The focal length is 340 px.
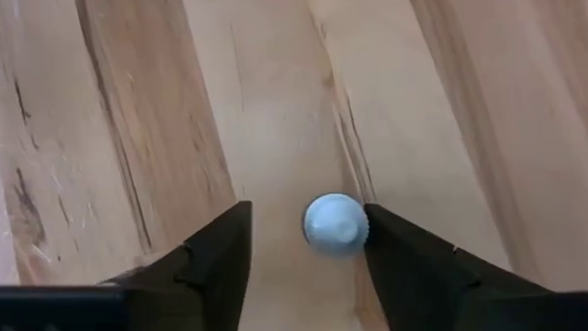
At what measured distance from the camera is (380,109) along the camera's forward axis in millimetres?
130

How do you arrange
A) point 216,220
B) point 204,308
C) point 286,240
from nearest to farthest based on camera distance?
point 204,308 < point 216,220 < point 286,240

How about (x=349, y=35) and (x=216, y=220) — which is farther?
(x=349, y=35)

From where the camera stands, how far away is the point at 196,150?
0.426 ft

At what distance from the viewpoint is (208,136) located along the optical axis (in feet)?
0.428

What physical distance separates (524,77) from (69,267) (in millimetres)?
187

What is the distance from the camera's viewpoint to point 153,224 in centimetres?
12.7

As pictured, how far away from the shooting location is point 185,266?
0.066 m

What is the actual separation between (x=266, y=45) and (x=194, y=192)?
0.064 meters

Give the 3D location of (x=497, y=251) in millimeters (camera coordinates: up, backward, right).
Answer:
(-30, -123, 72)

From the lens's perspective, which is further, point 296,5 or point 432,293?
point 296,5

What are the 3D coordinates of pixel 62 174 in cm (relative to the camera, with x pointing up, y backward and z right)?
(-0.4, -13.0, -9.1)

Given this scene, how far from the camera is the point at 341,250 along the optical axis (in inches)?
3.45

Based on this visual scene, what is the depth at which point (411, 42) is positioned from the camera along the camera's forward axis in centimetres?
13.3

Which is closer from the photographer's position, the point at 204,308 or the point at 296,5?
the point at 204,308

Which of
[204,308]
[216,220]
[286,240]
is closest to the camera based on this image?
[204,308]

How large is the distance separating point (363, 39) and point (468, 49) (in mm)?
41

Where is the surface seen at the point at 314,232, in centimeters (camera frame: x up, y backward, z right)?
(-1.7, -8.9, 0.5)

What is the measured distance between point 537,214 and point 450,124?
44 mm

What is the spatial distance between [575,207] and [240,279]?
121mm

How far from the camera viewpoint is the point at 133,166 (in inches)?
5.11

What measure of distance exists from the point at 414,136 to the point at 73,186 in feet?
0.435

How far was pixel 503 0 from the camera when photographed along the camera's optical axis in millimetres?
135
